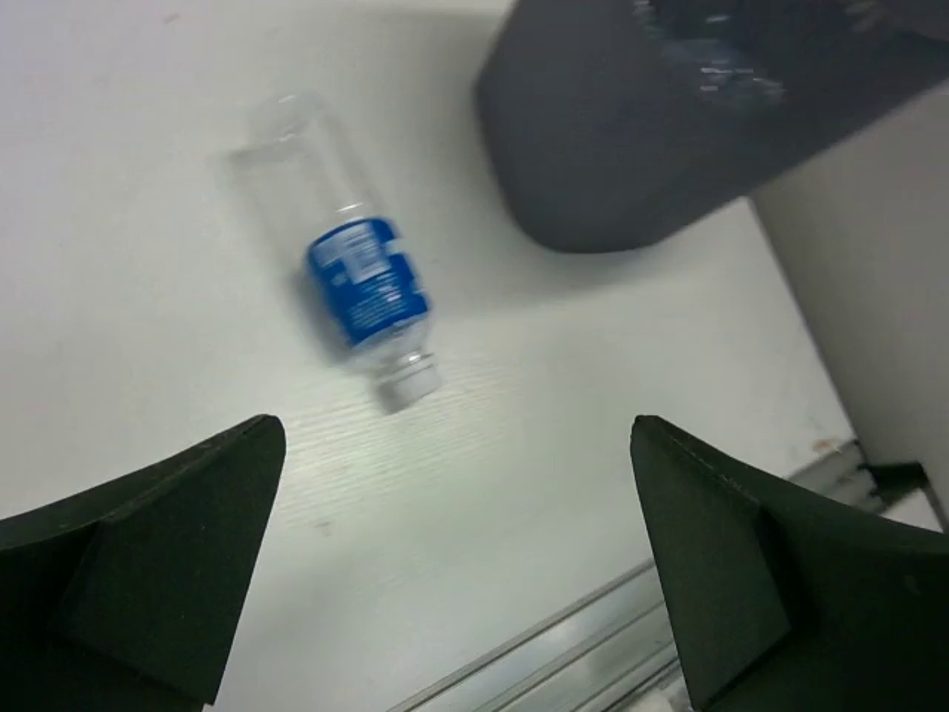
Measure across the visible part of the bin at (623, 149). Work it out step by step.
Actual span ~ 28.3 cm
Edges: (479, 126), (868, 126)
Apparent span = 868 - 479 = 389 px
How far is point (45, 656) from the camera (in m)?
0.070
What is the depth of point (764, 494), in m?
0.090
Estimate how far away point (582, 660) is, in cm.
40.3
